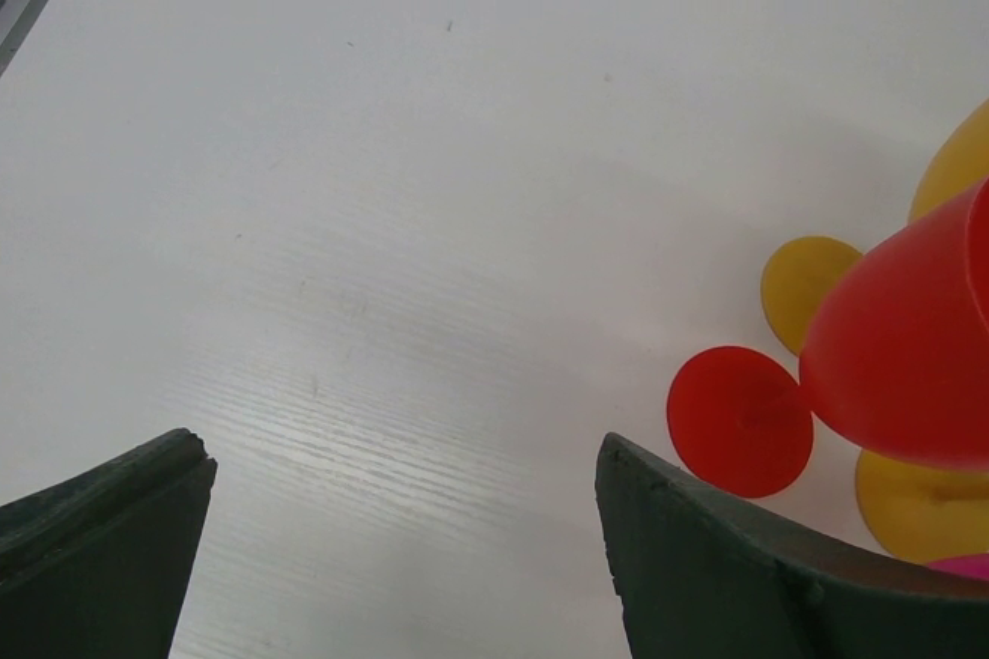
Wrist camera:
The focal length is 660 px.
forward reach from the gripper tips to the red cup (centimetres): 3.0
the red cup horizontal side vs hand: right
